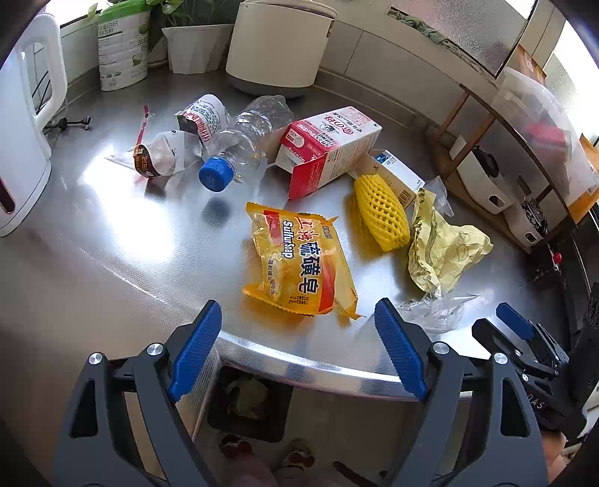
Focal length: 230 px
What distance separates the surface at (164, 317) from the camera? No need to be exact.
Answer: 0.15 meters
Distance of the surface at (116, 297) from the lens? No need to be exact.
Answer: 0.14 meters
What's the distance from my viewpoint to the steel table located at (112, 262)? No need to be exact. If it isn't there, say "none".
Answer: 0.15 meters
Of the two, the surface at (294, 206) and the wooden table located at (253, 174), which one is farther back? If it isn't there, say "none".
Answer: none
